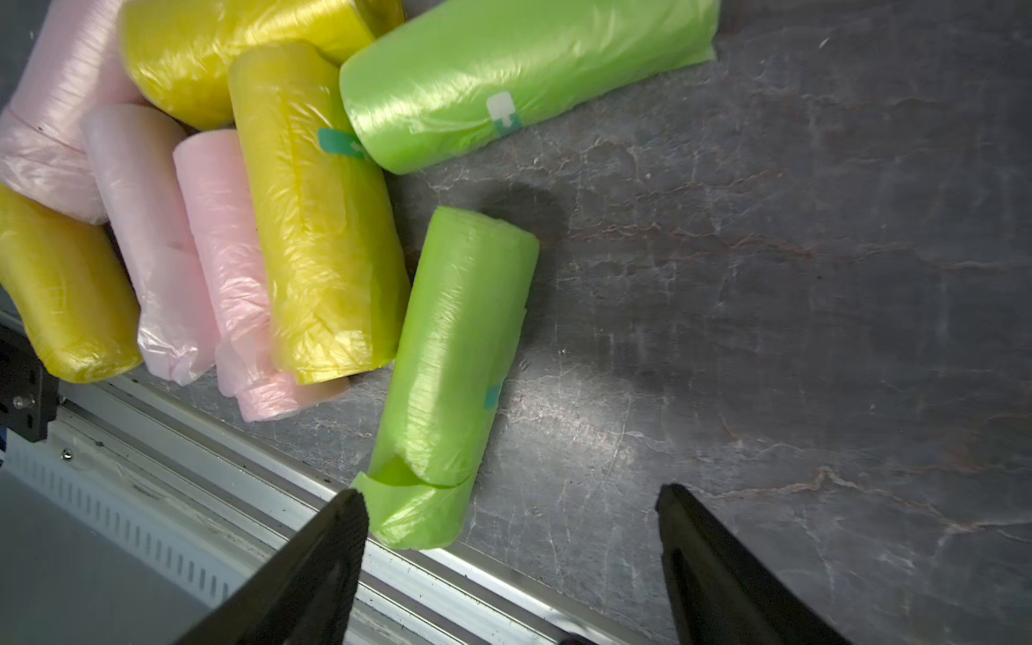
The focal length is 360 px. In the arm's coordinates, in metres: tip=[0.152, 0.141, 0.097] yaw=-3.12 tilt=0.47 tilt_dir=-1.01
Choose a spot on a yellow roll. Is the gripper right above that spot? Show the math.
Yellow roll: pixel (331, 247)
Where the gripper would land: (555, 406)
Offset right in the image ~ -0.090 m
Offset up in the image ~ 0.072 m
Image right, in the arm's axes = (cos(yaw), sin(yaw)) = (cos(-3.12), sin(-3.12)) = (-1.000, -0.022)
Image up, in the arm's axes = (-sin(yaw), cos(yaw)) = (0.022, -1.000)
Move = offset right * image right + offset up * image up = -0.090 * (-1.000, -0.022) + 0.072 * (0.022, -1.000) = (0.092, -0.070) m
Goal = tip + move = (0.152, 0.141) + (0.092, -0.070) = (0.244, 0.071) m
Distance to move = sqrt(0.092**2 + (-0.070)**2) = 0.116 m
Lined up (within 0.02 m)? 0.116 >= 0.02, so no
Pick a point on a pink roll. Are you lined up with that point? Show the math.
Pink roll: pixel (134, 137)
Where the gripper would land: (555, 406)
Offset right in the image ~ -0.219 m
Offset up in the image ~ 0.128 m
Image right, in the arm's axes = (cos(yaw), sin(yaw)) = (cos(-3.12), sin(-3.12)) = (-1.000, -0.022)
Image up, in the arm's axes = (-sin(yaw), cos(yaw)) = (0.022, -1.000)
Move = offset right * image right + offset up * image up = -0.219 * (-1.000, -0.022) + 0.128 * (0.022, -1.000) = (0.222, -0.123) m
Goal = tip + move = (0.152, 0.141) + (0.222, -0.123) = (0.374, 0.018) m
Distance to move = sqrt(0.222**2 + (-0.123)**2) = 0.254 m
Lined up (within 0.02 m)? 0.254 >= 0.02, so no
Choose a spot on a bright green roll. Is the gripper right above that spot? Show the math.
Bright green roll: pixel (489, 65)
Where the gripper would land: (555, 406)
Offset right in the image ~ -0.022 m
Offset up in the image ~ 0.136 m
Image right, in the arm's axes = (cos(yaw), sin(yaw)) = (cos(-3.12), sin(-3.12)) = (-1.000, -0.022)
Image up, in the arm's axes = (-sin(yaw), cos(yaw)) = (0.022, -1.000)
Move = offset right * image right + offset up * image up = -0.022 * (-1.000, -0.022) + 0.136 * (0.022, -1.000) = (0.025, -0.136) m
Goal = tip + move = (0.152, 0.141) + (0.025, -0.136) = (0.177, 0.005) m
Distance to move = sqrt(0.025**2 + (-0.136)**2) = 0.138 m
Lined up (within 0.02 m)? 0.138 >= 0.02, so no
